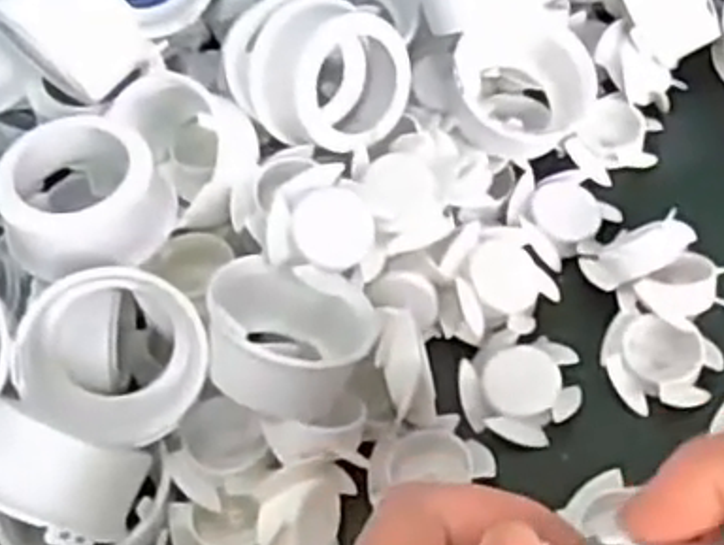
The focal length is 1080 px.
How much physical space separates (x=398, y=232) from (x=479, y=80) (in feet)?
0.30

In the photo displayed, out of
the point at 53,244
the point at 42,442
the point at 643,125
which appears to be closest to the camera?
the point at 42,442

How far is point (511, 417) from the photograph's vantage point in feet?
1.20

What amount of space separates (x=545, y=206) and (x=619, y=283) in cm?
4.4

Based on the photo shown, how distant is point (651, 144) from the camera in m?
0.43

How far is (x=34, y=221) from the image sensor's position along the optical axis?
35.4 cm

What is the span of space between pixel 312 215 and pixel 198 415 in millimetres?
76

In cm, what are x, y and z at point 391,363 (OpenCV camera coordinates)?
(1.0, 2.9, 35.1)

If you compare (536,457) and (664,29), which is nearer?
(536,457)

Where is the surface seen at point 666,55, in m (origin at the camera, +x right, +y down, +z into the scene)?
(0.125, -0.089, 0.432)

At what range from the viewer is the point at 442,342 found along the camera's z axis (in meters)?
0.38

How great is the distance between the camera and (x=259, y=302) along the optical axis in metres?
0.36

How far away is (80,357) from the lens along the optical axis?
361 millimetres

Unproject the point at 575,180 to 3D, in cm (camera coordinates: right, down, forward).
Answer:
(8.4, -3.6, 41.9)

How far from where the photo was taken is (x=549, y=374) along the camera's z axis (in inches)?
14.60

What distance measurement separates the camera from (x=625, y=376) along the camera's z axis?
1.214 feet

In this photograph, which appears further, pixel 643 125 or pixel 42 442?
pixel 643 125

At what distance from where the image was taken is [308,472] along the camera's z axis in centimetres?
34.0

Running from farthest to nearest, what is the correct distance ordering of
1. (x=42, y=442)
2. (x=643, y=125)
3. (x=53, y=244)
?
(x=643, y=125)
(x=53, y=244)
(x=42, y=442)

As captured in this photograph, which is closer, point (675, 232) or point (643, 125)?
point (675, 232)

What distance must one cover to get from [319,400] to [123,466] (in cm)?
6.3

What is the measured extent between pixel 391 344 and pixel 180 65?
155mm

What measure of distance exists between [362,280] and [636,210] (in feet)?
0.41
